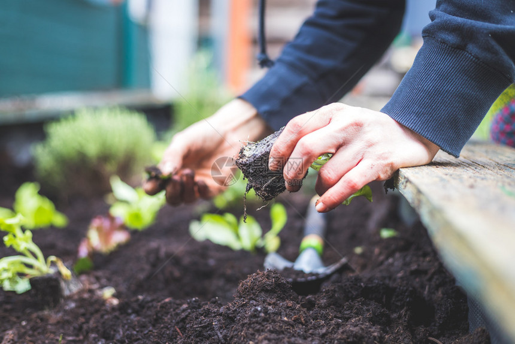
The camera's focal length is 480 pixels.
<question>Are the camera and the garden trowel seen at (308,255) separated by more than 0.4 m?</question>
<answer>yes</answer>
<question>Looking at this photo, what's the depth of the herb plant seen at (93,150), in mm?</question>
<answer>896</answer>
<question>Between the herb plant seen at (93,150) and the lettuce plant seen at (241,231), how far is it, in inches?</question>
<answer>15.3</answer>
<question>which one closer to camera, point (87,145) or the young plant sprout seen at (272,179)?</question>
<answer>young plant sprout seen at (272,179)</answer>
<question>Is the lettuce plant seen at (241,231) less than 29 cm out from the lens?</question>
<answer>no</answer>
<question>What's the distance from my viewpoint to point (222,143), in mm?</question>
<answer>570</answer>
